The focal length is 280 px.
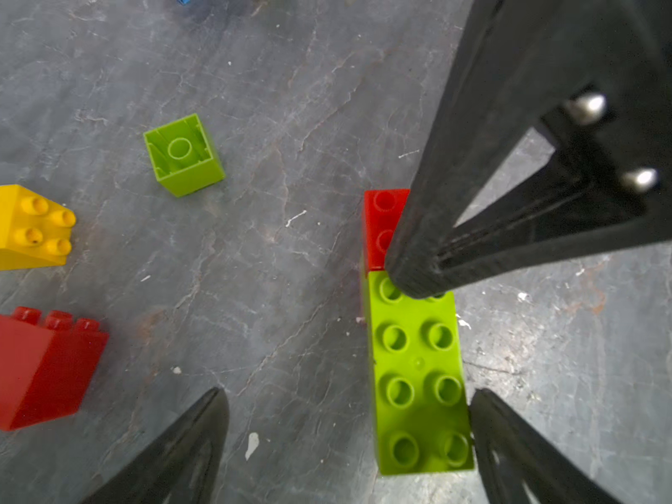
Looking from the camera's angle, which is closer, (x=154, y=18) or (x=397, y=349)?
(x=397, y=349)

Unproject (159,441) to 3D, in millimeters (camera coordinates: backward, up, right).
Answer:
(-75, -46, -46)

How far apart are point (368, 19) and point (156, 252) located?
218 mm

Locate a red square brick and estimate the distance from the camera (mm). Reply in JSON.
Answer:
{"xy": [377, 227], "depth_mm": 112}

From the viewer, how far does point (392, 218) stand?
0.113 meters

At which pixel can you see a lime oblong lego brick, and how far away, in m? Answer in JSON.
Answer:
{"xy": [419, 374], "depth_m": 0.095}

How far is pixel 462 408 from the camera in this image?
0.300 ft

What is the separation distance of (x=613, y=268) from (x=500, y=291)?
0.239 feet

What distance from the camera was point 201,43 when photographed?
0.213 metres

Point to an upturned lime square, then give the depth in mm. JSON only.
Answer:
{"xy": [184, 152], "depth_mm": 170}

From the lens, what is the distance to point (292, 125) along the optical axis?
19.3 cm

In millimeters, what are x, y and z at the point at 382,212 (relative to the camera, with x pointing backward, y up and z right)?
(-114, 15, 19)

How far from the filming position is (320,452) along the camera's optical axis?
14.3 cm

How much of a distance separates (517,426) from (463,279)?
0.126 feet

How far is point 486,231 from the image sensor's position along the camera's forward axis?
0.086 metres

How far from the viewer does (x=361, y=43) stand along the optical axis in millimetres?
210

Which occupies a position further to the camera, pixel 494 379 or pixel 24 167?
pixel 24 167

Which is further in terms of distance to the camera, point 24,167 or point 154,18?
point 154,18

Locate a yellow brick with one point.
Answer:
(9, 227)

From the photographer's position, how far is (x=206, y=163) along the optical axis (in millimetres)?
160

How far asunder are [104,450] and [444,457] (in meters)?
0.164
